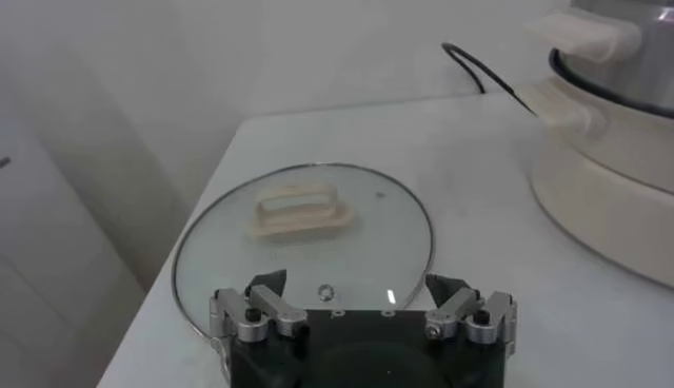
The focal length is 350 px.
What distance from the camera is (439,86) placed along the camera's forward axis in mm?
635

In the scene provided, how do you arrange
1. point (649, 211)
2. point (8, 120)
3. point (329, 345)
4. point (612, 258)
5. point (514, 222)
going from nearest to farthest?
point (329, 345) < point (649, 211) < point (612, 258) < point (514, 222) < point (8, 120)

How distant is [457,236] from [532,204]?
0.11 m

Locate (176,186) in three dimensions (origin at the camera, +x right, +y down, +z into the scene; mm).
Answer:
(-361, -21, 768)

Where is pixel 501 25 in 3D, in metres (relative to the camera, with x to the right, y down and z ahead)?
(0.271, -0.281, 0.571)

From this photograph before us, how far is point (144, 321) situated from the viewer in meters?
0.33

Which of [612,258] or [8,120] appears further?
[8,120]

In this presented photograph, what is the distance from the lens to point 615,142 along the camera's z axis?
0.903 ft

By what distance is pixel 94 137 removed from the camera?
690 mm

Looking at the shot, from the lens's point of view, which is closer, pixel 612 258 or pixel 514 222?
pixel 612 258

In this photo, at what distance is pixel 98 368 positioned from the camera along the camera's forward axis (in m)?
0.62

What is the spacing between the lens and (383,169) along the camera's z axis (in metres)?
0.48

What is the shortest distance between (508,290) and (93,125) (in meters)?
0.76

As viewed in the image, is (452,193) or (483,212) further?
(452,193)

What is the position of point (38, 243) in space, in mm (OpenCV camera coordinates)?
(-461, 73, 525)

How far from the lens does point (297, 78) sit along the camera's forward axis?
2.045 feet

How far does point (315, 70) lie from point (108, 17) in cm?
34.3

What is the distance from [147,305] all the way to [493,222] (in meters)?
0.37

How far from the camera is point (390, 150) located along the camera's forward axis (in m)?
0.52

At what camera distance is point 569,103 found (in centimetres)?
29.3

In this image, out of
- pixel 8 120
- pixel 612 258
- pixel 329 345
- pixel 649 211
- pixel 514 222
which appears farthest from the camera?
pixel 8 120

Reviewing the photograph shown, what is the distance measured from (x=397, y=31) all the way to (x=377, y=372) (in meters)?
0.57

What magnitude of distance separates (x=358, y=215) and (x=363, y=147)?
16.3cm
